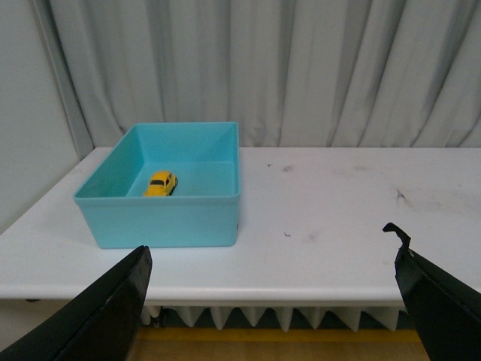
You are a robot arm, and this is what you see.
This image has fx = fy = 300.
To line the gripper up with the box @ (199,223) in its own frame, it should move 7 cm left and 21 cm down.
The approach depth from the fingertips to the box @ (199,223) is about 28 cm.
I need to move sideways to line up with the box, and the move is 7 cm left.
